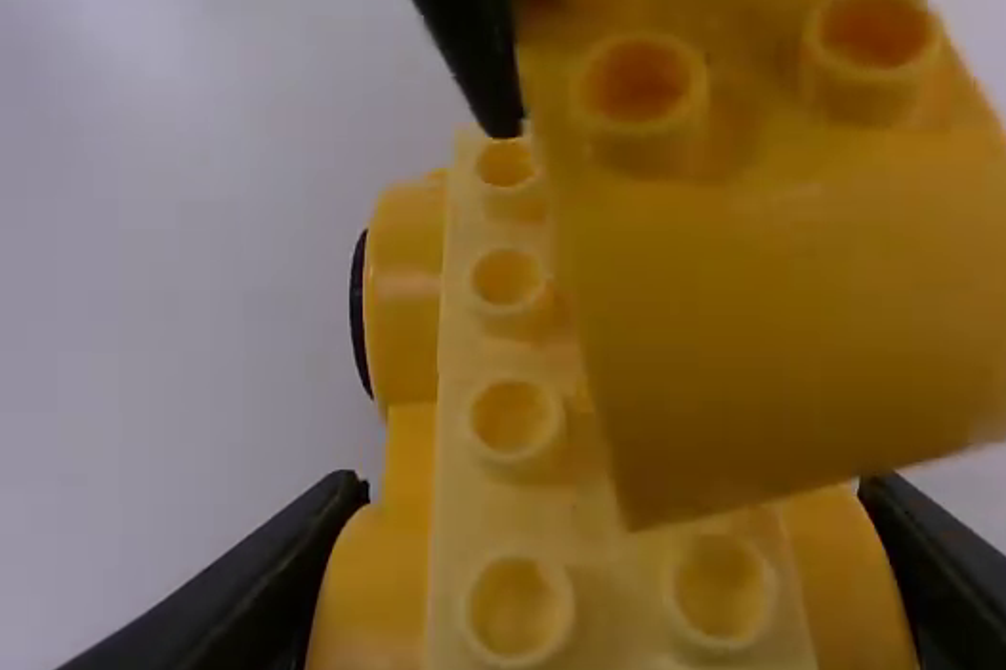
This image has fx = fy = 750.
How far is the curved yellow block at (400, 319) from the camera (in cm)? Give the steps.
Actual size ≈ 2.7 cm
Opposite edges: (396, 404), (407, 185)
Apparent size = sqrt((407 - 396)^2 + (404 - 185)^2) = 219 px
Depth = focal length * actual size / apparent size = 750 * 2.7 / 219 = 9.2 cm
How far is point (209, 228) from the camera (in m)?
0.139
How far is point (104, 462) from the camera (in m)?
0.111
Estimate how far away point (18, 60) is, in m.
0.171
